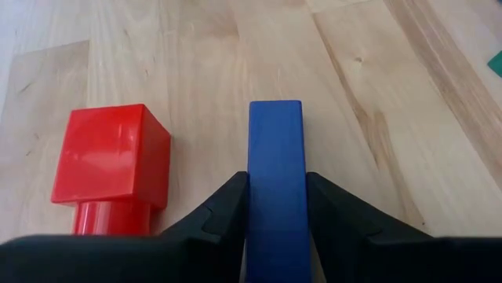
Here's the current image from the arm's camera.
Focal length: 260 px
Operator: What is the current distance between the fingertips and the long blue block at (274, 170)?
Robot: About 0.5in from the long blue block at (274, 170).
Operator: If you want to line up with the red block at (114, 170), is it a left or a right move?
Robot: Left.
